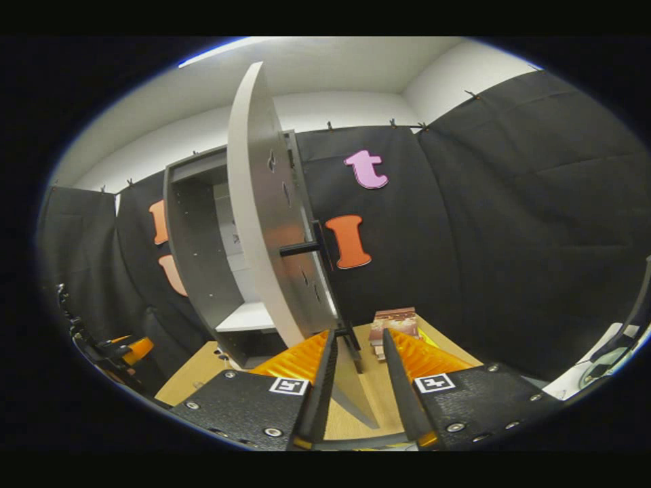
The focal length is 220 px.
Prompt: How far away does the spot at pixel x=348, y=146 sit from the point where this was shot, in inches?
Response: Depth: 43 in.

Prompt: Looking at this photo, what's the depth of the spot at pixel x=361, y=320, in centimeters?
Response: That's 109 cm.

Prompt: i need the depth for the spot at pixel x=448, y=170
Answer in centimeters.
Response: About 101 cm from the camera.

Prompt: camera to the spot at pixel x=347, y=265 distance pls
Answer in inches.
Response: Approximately 43 in.

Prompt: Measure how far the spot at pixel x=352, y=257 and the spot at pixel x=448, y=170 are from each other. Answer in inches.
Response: Best guess: 31 in.

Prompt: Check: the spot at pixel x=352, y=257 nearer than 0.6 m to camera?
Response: no

